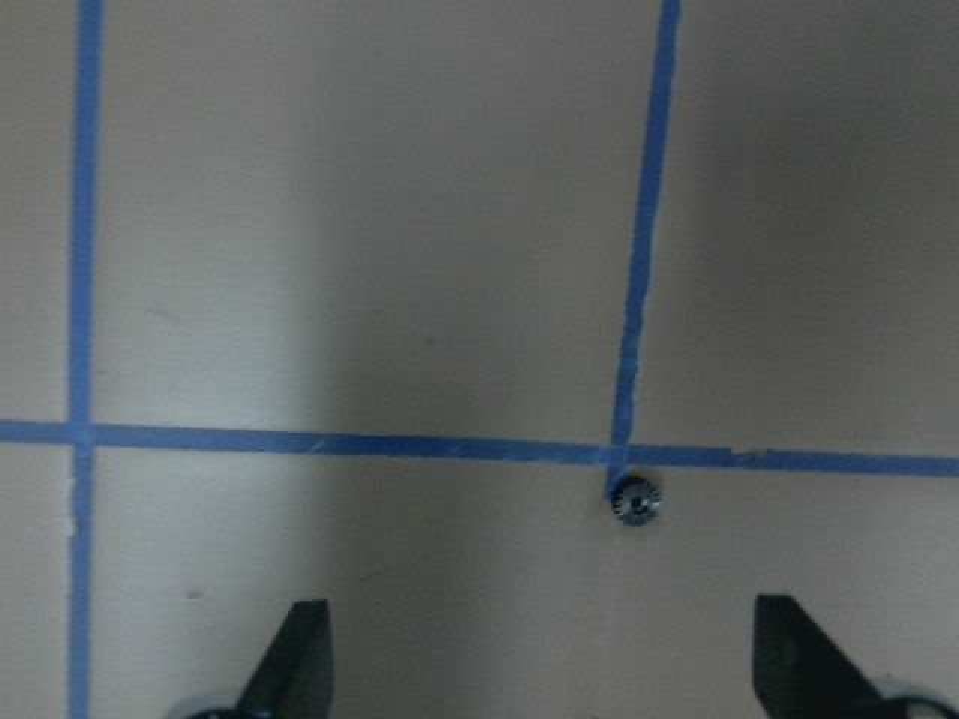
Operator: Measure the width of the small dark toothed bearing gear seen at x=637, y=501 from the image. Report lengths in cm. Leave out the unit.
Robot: 2.2
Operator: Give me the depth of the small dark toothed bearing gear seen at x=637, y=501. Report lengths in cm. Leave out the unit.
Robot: 32.5
